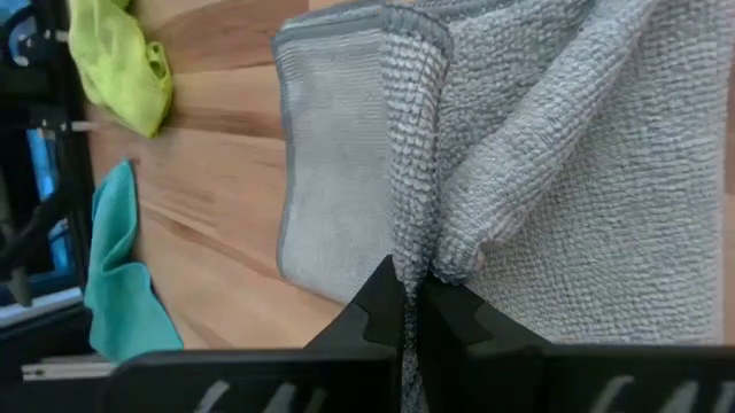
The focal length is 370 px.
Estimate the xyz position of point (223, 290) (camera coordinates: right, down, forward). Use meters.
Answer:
(-0.127, 0.070, 0.311)

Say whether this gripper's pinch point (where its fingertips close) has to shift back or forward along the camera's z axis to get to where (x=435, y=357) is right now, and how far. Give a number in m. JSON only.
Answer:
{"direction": "back", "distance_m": 0.035}

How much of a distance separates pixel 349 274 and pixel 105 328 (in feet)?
1.416

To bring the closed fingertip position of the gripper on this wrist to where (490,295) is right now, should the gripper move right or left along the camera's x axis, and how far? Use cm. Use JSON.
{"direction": "right", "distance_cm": 3.3}

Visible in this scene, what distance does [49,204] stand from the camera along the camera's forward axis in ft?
1.579

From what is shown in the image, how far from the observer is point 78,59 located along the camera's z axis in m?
0.345

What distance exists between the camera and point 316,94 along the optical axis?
192 mm

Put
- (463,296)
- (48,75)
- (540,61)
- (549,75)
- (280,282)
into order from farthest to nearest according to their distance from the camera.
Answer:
1. (48,75)
2. (280,282)
3. (540,61)
4. (549,75)
5. (463,296)

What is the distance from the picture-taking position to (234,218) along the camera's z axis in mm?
279

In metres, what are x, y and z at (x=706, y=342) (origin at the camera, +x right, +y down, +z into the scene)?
(0.099, 0.040, 0.109)

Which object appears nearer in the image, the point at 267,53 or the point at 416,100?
the point at 416,100

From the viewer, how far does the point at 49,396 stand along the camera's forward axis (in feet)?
1.657

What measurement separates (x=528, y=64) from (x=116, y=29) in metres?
0.339

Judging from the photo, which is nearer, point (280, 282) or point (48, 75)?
point (280, 282)

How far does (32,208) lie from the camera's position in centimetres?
73.7

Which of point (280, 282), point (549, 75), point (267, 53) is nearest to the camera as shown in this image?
point (549, 75)

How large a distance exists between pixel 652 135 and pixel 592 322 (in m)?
0.062

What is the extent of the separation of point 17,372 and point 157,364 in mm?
662

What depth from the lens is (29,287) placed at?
1.696ft

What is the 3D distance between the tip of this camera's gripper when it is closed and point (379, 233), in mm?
72

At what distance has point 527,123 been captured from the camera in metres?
0.097

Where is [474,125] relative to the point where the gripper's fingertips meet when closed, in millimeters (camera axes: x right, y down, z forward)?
(25, -47, 22)

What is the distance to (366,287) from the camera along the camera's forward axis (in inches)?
3.25

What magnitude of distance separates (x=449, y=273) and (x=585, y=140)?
0.066m

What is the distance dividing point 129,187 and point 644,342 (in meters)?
0.466

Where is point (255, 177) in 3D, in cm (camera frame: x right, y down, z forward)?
(-8.1, -2.0, 25.2)
